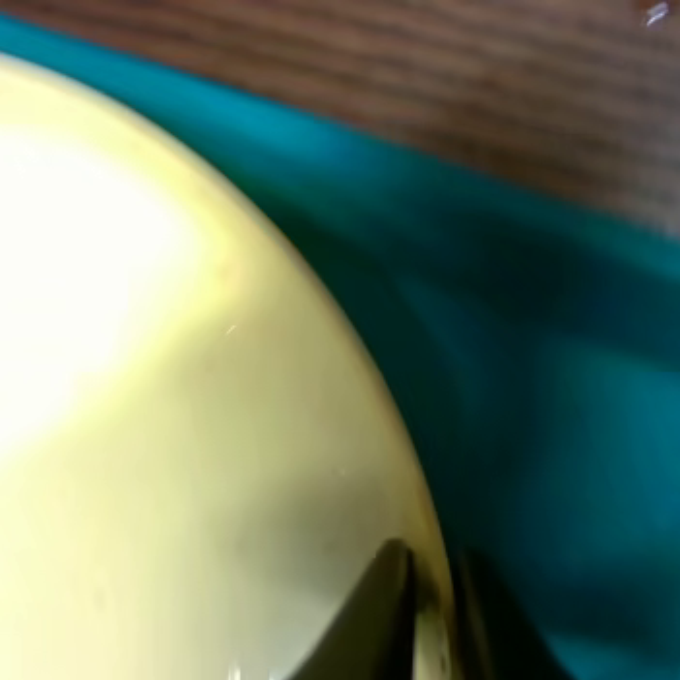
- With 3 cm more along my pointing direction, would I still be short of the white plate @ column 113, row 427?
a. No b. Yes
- a. No
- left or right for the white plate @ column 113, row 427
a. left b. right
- a. left
